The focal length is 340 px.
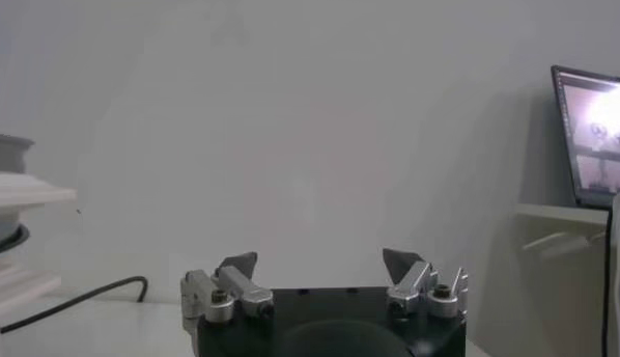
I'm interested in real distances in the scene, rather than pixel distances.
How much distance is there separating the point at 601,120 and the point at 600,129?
1.7 centimetres

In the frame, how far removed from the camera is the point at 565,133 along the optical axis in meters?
0.557

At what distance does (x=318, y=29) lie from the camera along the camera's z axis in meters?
0.546

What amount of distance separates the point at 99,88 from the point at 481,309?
2.348ft

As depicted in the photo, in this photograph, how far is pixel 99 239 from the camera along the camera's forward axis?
1.641 feet

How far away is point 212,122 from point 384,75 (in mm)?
288

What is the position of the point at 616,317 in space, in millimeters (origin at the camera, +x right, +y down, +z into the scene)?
(362, 163, 394)

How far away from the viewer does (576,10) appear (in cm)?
62.5

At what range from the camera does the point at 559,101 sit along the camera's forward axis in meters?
0.573

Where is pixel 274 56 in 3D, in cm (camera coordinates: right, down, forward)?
(-5.6, -19.0, 53.6)

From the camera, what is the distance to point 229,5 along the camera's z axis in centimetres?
52.3

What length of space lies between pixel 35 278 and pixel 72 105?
37.1 centimetres

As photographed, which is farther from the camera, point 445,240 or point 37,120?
point 445,240

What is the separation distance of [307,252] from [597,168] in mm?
491

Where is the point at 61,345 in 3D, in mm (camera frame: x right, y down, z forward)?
(-281, 188, 381)

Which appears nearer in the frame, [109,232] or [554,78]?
[109,232]

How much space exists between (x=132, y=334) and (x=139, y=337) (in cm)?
1.4

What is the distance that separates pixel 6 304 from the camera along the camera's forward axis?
0.179 metres

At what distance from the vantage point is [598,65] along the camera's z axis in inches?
25.08

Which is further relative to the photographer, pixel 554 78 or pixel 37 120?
pixel 554 78

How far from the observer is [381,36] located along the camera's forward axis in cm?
56.3
